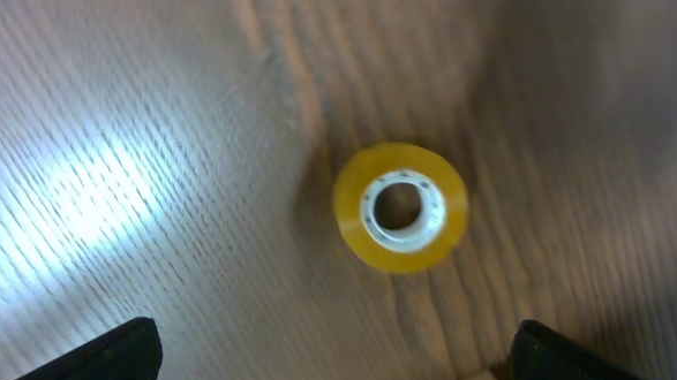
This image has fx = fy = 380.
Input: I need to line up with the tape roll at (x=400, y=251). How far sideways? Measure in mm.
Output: About 30mm to the right, I think.
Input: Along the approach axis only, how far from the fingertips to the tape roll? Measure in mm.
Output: Around 65mm forward.
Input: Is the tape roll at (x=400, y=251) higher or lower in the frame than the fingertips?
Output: In the frame, the tape roll at (x=400, y=251) appears higher than the fingertips.
